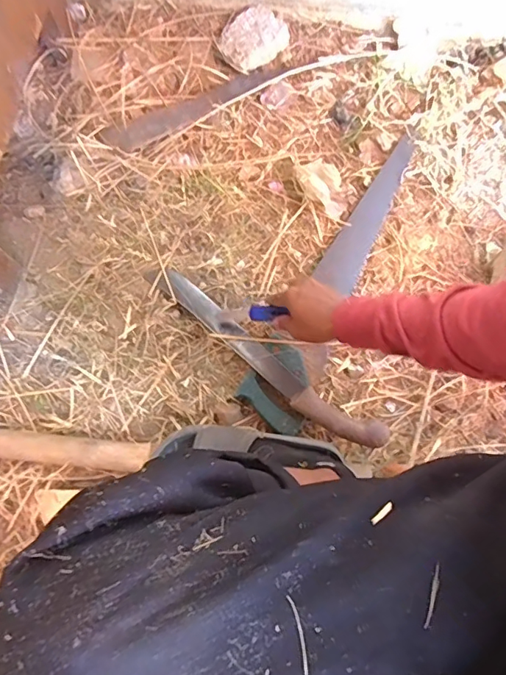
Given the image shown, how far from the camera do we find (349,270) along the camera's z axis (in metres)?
0.756

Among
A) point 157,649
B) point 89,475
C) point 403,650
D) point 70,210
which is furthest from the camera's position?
point 70,210

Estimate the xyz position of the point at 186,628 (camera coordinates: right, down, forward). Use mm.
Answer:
(-30, 129, 217)

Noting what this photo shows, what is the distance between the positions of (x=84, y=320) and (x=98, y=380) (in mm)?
93

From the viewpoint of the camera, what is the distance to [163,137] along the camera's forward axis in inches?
31.92

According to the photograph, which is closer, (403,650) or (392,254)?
(403,650)

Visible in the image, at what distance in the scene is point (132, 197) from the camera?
2.594 feet

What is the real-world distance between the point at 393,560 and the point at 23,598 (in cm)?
19.1

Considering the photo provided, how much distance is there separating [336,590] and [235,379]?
1.560ft

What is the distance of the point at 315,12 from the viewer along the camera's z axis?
2.693 ft

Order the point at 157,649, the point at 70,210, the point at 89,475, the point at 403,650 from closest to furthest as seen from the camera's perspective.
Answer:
1. the point at 157,649
2. the point at 403,650
3. the point at 89,475
4. the point at 70,210

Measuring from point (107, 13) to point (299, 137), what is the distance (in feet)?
1.417

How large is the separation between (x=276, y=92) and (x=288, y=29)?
0.113m

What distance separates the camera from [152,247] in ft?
2.419

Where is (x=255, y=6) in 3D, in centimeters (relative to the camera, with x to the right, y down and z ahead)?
(0.4, -56.2, 82.8)

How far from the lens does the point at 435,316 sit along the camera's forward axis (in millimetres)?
442

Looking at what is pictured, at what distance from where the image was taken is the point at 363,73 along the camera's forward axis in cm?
81.7

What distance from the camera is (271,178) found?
0.771m

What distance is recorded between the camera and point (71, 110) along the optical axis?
82.5cm

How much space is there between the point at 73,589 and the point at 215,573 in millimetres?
65

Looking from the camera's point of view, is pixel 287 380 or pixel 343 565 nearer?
pixel 343 565

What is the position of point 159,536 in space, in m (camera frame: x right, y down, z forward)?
(-0.049, 0.103, 0.253)

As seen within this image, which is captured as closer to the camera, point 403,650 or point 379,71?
point 403,650
